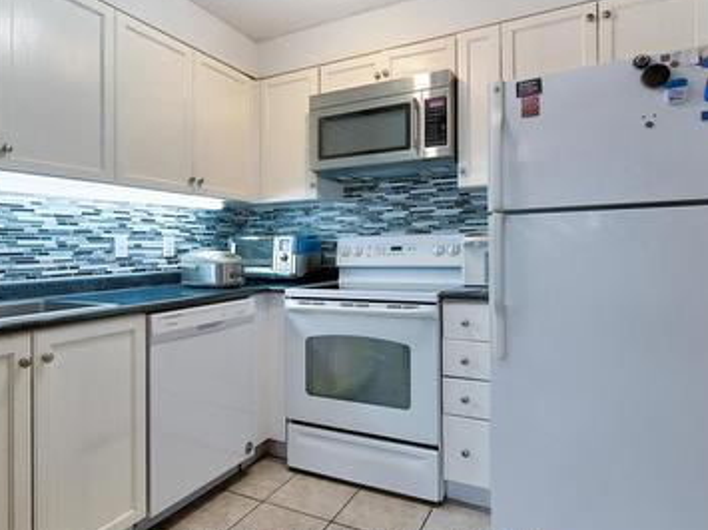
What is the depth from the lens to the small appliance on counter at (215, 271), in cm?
224.3
